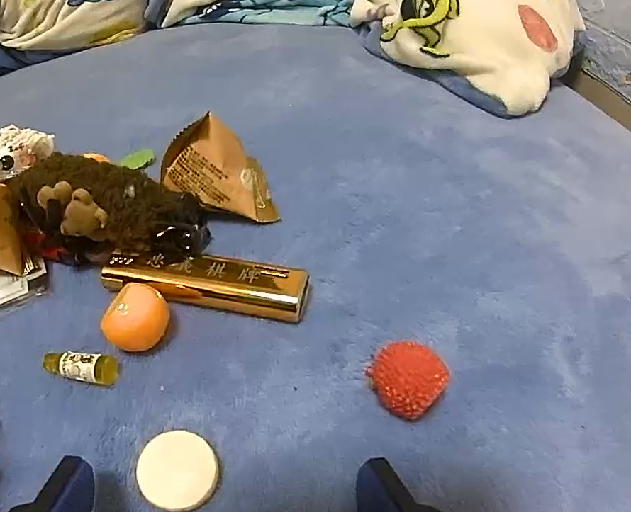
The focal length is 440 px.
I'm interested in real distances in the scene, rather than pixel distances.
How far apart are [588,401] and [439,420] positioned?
0.202 feet

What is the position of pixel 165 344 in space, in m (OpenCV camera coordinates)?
(-0.053, 0.031, 0.145)

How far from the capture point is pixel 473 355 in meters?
0.145

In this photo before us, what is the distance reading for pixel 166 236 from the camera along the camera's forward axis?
0.161 metres

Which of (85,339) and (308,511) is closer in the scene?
(308,511)

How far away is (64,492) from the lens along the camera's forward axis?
7.4 centimetres

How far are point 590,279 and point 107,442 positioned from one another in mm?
209

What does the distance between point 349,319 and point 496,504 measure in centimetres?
8.2

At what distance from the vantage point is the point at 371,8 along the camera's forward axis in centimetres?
44.6

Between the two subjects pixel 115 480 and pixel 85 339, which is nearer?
pixel 115 480

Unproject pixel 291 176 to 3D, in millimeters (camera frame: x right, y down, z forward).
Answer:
(-11, -41, 225)

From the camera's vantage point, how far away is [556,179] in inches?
9.18

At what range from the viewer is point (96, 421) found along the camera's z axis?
0.121 metres

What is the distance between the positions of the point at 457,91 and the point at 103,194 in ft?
0.923

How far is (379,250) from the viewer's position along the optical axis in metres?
0.183

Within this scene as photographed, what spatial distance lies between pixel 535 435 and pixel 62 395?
6.45 inches

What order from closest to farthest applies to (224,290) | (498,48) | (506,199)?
(224,290)
(506,199)
(498,48)

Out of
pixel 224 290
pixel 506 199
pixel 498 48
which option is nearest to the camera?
pixel 224 290

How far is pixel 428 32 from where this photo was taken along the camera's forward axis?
1.077 ft

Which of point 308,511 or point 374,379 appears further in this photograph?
point 374,379

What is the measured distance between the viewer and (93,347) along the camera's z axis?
0.468ft

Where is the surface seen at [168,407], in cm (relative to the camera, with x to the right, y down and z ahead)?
(-4.7, 4.8, 12.7)
